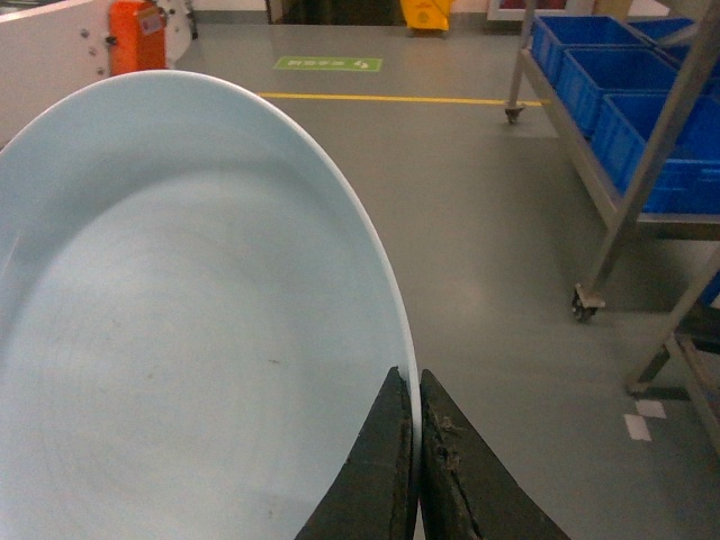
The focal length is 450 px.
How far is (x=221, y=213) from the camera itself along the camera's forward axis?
0.13 meters

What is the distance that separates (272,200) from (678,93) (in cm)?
114.6

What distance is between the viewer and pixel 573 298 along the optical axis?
1462mm

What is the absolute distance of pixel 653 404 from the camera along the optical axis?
1.23 metres

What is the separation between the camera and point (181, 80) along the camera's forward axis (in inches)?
4.57

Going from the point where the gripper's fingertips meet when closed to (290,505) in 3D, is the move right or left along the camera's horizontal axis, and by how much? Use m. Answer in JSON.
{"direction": "left", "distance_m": 0.028}

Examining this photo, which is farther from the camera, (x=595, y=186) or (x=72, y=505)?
(x=595, y=186)

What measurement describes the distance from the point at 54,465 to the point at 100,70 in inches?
54.68

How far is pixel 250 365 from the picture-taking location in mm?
123

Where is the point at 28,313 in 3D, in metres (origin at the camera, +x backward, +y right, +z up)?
(-0.145, -0.110, -0.011)

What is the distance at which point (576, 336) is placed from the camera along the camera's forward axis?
4.609 ft

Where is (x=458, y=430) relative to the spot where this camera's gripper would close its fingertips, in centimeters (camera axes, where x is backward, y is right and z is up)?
(2.3, 0.7, -0.3)

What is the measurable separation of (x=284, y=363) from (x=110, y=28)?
1.45 m

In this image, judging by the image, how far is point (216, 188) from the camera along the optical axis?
131 mm

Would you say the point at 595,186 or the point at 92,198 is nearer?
the point at 92,198

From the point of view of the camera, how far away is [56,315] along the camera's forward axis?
0.14m

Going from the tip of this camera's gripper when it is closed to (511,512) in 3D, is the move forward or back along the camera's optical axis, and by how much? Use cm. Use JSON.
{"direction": "back", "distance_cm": 3.8}

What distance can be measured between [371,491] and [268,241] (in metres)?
0.08

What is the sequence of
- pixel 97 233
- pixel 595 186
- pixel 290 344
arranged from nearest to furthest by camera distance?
pixel 290 344
pixel 97 233
pixel 595 186

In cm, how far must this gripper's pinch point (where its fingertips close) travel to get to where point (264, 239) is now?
5.6

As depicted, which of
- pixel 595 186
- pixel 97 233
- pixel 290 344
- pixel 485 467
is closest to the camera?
pixel 485 467

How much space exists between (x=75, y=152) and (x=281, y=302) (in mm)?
79

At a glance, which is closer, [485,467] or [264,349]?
[485,467]

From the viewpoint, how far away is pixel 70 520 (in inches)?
5.11

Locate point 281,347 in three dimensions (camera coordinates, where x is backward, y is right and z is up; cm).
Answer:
(-12.1, -2.3, -1.8)

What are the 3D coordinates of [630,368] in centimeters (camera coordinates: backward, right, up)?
(-131.4, 76.8, -26.2)

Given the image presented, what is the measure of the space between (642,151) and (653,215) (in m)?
0.17
